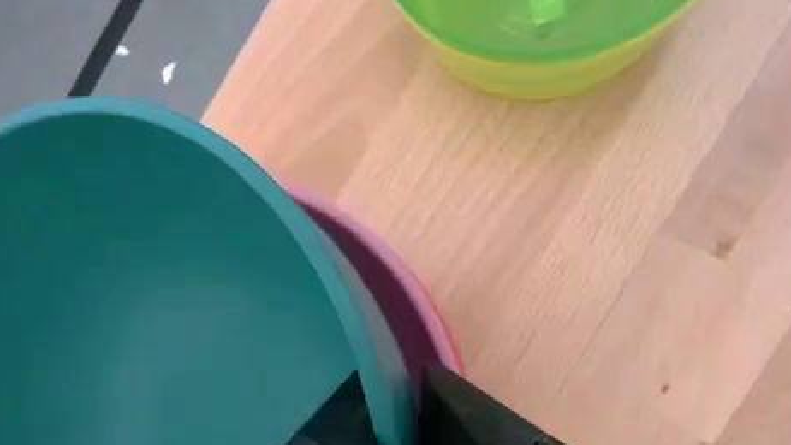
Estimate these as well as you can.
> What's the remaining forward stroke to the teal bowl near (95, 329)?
0.041 metres
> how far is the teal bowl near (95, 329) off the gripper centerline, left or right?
left 0.080 metres
